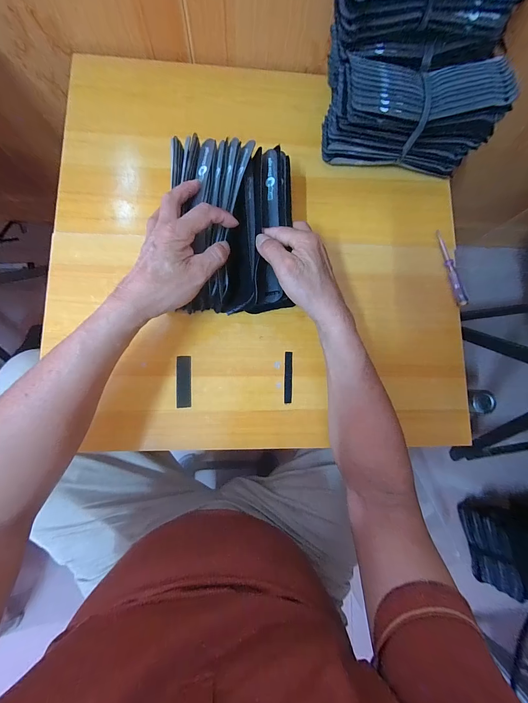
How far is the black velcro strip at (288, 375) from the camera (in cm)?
38.1
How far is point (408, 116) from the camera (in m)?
0.336
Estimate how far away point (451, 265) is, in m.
0.401
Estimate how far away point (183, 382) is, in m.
0.366
